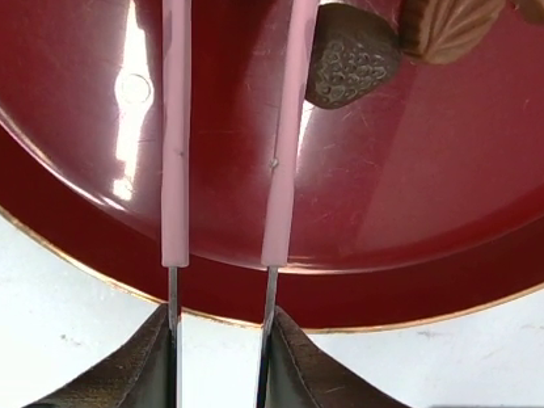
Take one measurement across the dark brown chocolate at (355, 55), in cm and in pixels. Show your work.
Actual span ~ 2.6 cm
Edge pixels: (349, 101), (362, 11)
Span in pixels = sqrt((362 - 349)**2 + (101 - 11)**2) = 91 px
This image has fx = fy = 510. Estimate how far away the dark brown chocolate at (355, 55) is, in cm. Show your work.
Depth = focal length * actual span / span in pixels = 510 * 2.6 / 91 = 14.6 cm
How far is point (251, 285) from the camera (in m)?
0.20
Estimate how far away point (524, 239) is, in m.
0.20
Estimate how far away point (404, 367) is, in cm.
24.1
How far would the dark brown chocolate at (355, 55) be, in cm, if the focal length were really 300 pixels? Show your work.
Depth = focal length * actual span / span in pixels = 300 * 2.6 / 91 = 8.6 cm
